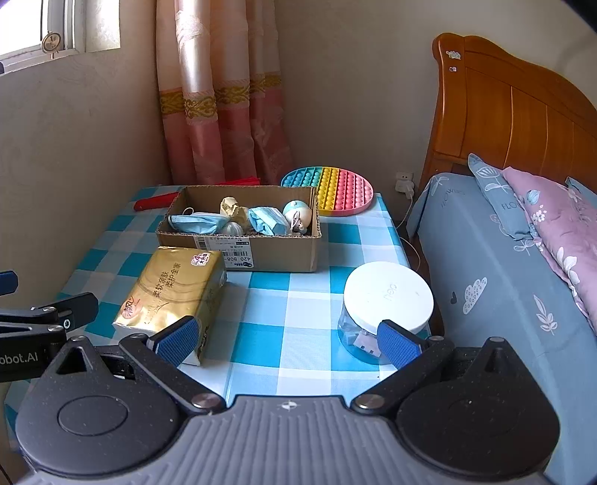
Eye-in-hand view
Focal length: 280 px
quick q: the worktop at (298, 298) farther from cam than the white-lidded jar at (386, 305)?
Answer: Yes.
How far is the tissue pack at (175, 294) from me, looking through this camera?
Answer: ~27.4 centimetres.
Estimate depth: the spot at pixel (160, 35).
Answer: ~46.0 centimetres.
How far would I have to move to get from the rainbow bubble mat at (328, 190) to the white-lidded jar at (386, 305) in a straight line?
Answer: ~34.3 centimetres.
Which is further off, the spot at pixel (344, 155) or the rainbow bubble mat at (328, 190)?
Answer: The spot at pixel (344, 155).
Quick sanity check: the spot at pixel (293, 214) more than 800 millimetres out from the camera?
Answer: No.
